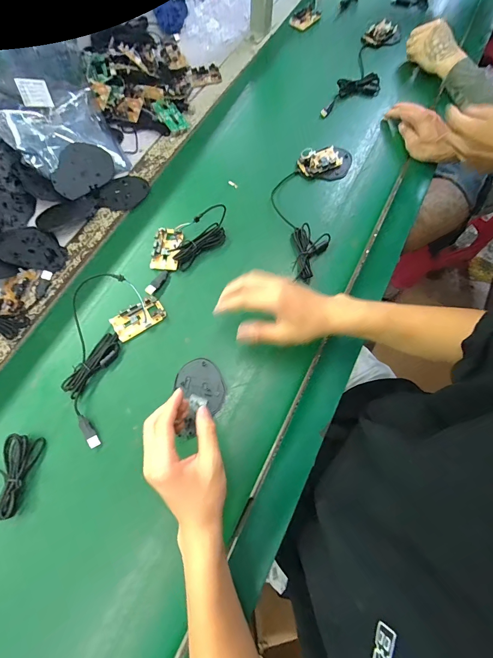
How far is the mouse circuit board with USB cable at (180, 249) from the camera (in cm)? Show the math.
Opposite edges: (224, 205), (148, 294)
Actual size ≈ 19.6 cm
Size in the image = √((224 - 148)² + (294 - 205)²) = 117 px
Focal length ≈ 310 px
Depth = focal length · actual size / size in the image = 310 · 19.6 / 117 = 51.9 cm
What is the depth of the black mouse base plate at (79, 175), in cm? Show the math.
Opposite edges: (52, 173), (115, 173)
Actual size ≈ 11.3 cm
Size in the image = 115 - 52 = 63 px
Depth = focal length · actual size / size in the image = 310 · 11.3 / 63 = 55.6 cm
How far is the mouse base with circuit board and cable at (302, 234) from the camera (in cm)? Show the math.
Opposite edges: (334, 147), (297, 281)
Actual size ≈ 25.1 cm
Size in the image = √((334 - 297)² + (281 - 147)²) = 139 px
Depth = focal length · actual size / size in the image = 310 · 25.1 / 139 = 56.0 cm
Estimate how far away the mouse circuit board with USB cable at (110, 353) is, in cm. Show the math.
Opposite edges: (159, 299), (87, 442)
Actual size ≈ 23.5 cm
Size in the image = √((159 - 87)² + (442 - 299)²) = 160 px
Depth = focal length · actual size / size in the image = 310 · 23.5 / 160 = 45.5 cm
